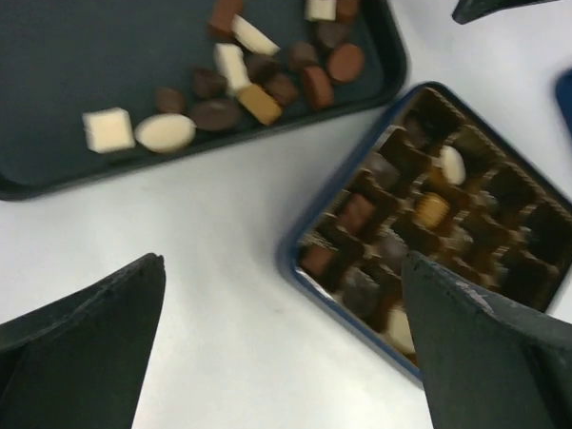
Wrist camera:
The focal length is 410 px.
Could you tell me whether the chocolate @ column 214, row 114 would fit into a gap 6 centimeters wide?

yes

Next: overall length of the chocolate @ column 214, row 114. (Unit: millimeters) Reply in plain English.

In the real world, the longest dimension of the chocolate @ column 214, row 114 is about 38 millimeters.

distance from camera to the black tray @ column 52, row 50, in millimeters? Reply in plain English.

In camera coordinates, the black tray @ column 52, row 50 has a depth of 306 millimeters.

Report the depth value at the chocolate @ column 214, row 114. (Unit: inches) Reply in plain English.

Measured from the camera, the chocolate @ column 214, row 114 is 12 inches away.

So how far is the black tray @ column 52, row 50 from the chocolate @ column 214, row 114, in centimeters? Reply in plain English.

The straight-line distance between the black tray @ column 52, row 50 and the chocolate @ column 214, row 114 is 13 centimeters.

